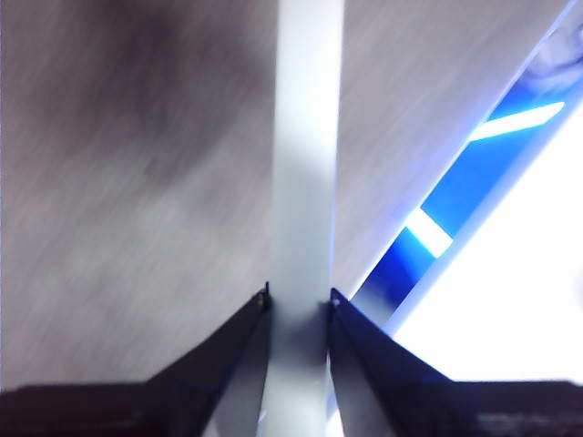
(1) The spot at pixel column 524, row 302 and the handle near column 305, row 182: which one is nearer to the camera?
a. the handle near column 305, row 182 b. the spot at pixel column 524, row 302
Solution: a. the handle near column 305, row 182
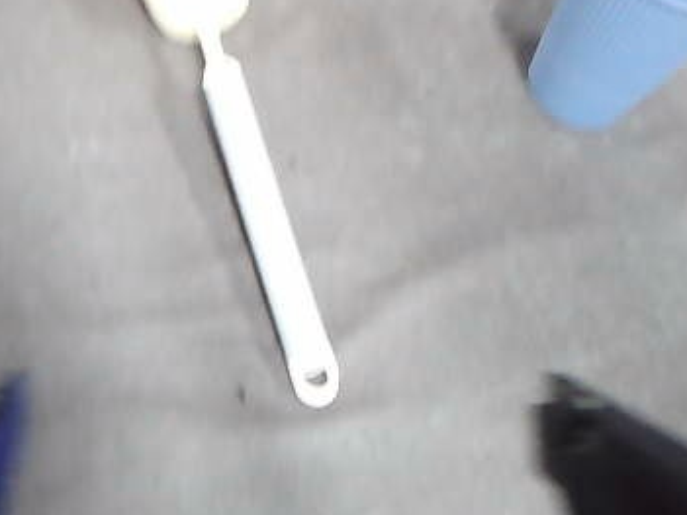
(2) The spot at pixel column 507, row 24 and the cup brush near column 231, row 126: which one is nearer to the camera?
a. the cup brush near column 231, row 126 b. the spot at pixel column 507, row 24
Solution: a. the cup brush near column 231, row 126
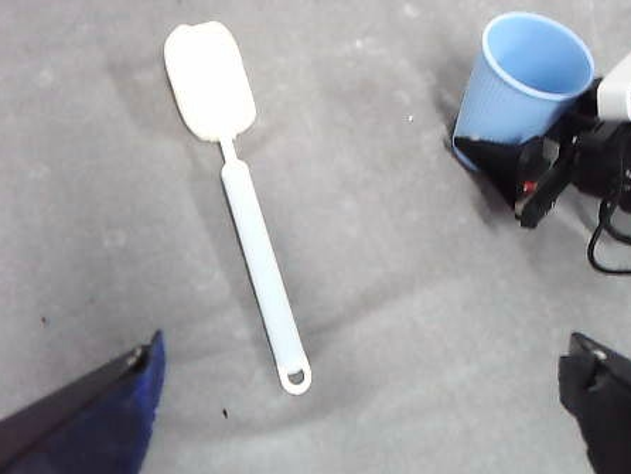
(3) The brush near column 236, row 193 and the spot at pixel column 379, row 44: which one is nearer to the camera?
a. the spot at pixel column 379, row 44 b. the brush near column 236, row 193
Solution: b. the brush near column 236, row 193
